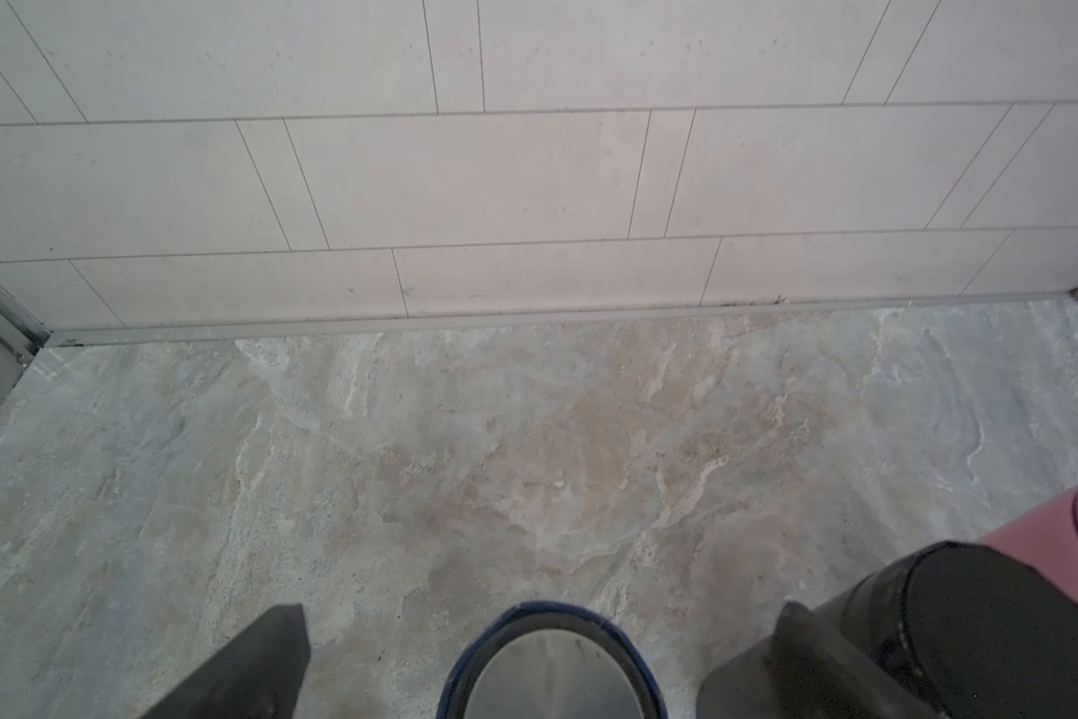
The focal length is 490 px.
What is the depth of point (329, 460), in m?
0.42
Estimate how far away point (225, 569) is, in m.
0.36
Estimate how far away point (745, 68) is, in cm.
37.1
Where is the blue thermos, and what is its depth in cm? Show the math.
Position in the image: (551, 695)
Endpoints: (447, 680), (654, 680)
Apparent span = 654 - 447 = 207 px
Physical span ≈ 5.8 cm
Distance = focal length · physical span / apparent span = 490 · 5.8 / 207 = 13.7 cm
